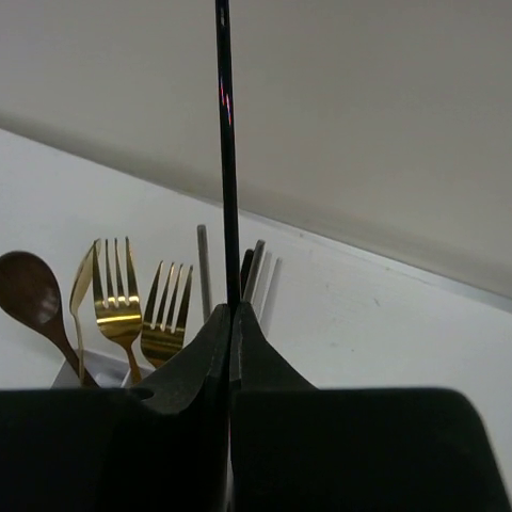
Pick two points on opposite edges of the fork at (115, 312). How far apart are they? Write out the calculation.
Real size ≈ 2.2 cm
Edge pixels: (96, 315), (140, 309)
Size in pixels = √((140 − 96)² + (315 − 309)²) = 44 px
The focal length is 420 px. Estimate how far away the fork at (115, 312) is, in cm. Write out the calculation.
Depth = focal length × real size ÷ size in pixels = 420 × 2.2 ÷ 44 = 21.0 cm
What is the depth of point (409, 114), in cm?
25.8
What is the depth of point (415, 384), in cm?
34.2
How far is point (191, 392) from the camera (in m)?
0.075
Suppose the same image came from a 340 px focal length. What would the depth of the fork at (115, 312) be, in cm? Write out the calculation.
Depth = focal length × real size ÷ size in pixels = 340 × 2.2 ÷ 44 = 17.0 cm
